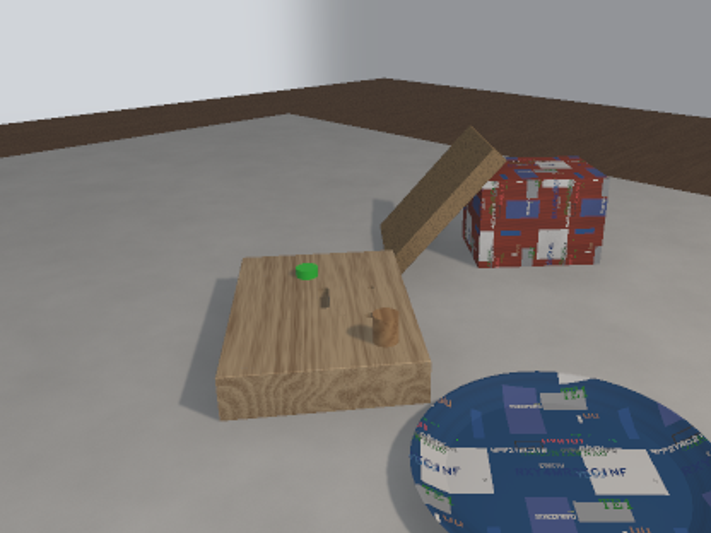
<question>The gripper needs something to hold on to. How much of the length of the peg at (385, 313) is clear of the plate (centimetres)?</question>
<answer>1.7 cm.</answer>
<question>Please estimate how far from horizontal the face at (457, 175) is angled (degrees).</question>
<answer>49 degrees.</answer>
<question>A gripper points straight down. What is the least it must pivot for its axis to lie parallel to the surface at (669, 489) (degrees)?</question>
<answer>90 degrees.</answer>
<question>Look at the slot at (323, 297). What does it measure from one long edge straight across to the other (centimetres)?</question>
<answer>0.8 cm.</answer>
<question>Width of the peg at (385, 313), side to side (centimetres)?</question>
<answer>1.5 cm.</answer>
